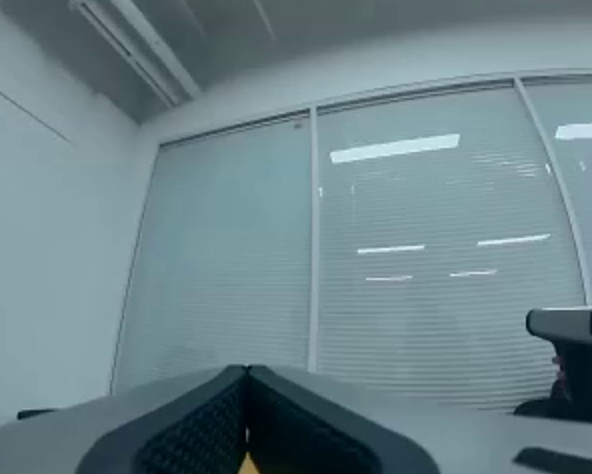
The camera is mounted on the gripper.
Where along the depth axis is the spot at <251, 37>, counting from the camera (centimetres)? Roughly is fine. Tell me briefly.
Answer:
The depth of the spot at <251, 37> is 221 cm.
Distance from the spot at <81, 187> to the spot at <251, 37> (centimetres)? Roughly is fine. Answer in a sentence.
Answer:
The vector from the spot at <251, 37> to the spot at <81, 187> has a length of 181 cm.
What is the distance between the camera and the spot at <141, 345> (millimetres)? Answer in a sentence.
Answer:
In this image, the depth of the spot at <141, 345> is roughly 1509 mm.
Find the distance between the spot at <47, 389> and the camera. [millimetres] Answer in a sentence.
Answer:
The spot at <47, 389> appears at a camera distance of 1205 mm.
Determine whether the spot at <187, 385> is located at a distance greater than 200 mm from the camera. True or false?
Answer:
False.
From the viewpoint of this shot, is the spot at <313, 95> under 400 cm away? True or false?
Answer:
True.
